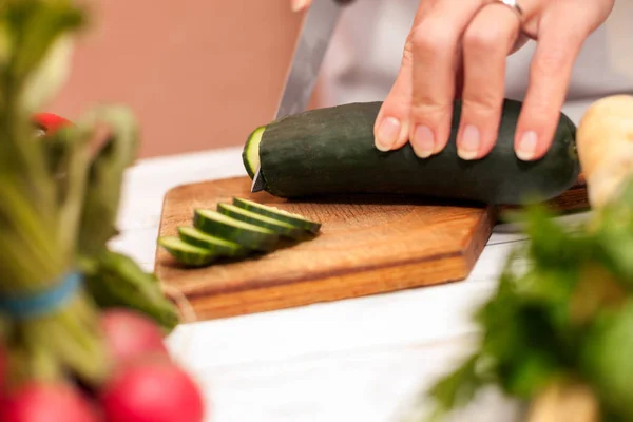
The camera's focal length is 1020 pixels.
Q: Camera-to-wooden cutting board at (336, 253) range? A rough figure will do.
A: 565 mm.
